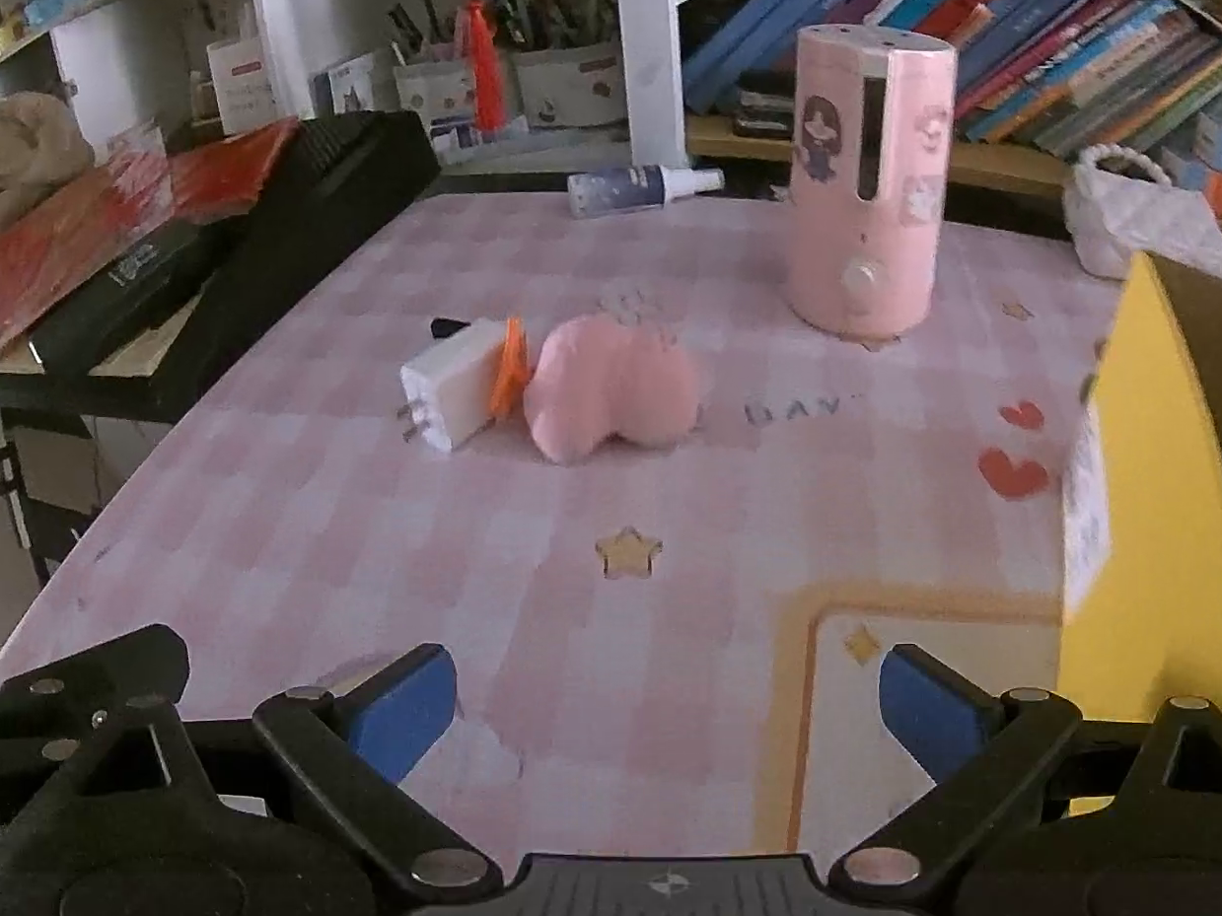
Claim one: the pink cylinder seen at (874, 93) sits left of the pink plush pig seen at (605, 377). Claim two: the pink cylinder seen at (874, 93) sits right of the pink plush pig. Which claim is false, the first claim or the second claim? the first claim
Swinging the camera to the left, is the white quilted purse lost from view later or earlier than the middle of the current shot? earlier
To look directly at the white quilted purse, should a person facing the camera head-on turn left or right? left
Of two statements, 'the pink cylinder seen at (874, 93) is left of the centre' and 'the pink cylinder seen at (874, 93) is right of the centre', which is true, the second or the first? the second
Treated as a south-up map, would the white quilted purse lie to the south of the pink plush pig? yes
